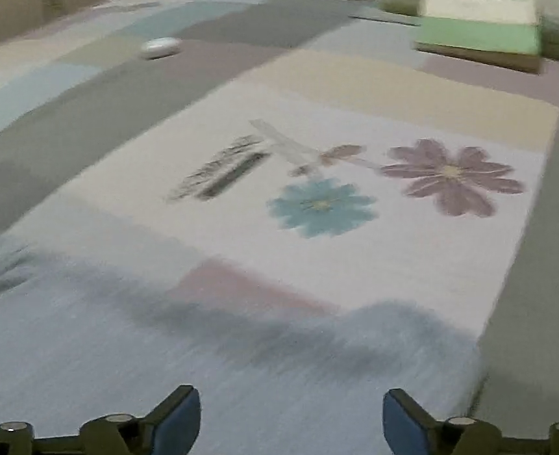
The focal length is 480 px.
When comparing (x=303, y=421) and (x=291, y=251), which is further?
(x=291, y=251)

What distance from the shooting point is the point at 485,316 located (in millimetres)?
242

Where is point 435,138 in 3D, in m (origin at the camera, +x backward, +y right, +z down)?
(-0.399, 0.134, -0.080)

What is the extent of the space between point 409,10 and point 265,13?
0.809 feet

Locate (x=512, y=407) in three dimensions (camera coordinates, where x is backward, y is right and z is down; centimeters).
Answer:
(-19.6, 11.0, 8.3)

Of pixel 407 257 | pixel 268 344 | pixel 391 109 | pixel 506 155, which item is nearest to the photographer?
pixel 268 344

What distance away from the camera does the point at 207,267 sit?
11.58 inches

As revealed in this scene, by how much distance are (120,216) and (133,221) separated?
0.015 metres

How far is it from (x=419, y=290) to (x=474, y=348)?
62mm

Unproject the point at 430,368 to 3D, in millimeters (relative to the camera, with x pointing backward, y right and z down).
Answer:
(-202, 68, 62)

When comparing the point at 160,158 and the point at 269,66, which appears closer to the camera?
the point at 160,158

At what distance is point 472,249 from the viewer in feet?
0.935

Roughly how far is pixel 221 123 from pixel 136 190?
0.117 metres

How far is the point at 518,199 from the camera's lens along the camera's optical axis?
32.3 cm

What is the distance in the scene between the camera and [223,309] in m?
0.256

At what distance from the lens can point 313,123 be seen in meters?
0.434

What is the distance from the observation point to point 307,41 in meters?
0.630

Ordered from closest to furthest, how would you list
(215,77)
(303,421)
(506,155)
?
1. (303,421)
2. (506,155)
3. (215,77)

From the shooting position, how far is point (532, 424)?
0.187 metres

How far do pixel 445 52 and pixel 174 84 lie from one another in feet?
1.118

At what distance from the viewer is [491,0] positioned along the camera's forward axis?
55.9 cm

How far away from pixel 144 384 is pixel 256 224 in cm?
13.9

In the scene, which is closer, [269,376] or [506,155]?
[269,376]
